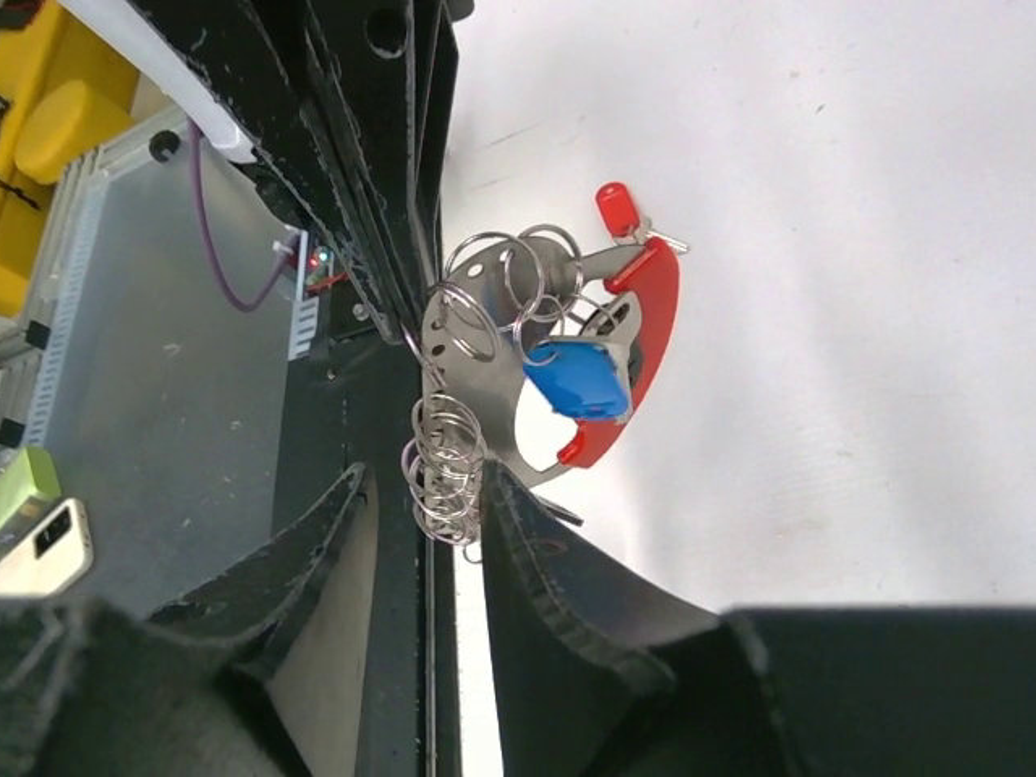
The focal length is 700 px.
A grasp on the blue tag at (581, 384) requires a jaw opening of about 1 inch.
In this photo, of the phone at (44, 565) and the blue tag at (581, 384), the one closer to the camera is the blue tag.
